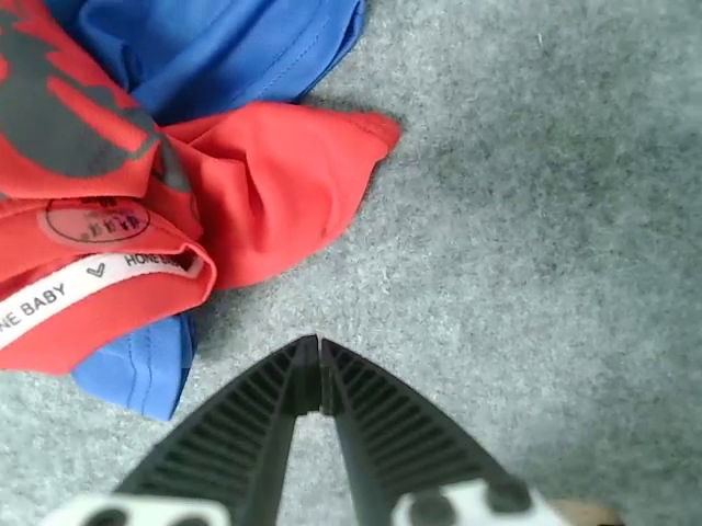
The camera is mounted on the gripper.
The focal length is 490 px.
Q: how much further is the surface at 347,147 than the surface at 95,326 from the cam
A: around 4.5 centimetres
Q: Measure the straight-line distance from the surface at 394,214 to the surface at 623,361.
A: around 11.3 centimetres
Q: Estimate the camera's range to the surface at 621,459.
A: around 21.2 centimetres
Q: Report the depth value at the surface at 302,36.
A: around 19.8 centimetres
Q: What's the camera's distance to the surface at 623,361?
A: around 20.7 centimetres
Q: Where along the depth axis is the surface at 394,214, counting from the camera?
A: around 21.0 centimetres
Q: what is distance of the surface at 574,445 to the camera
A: around 21.4 centimetres
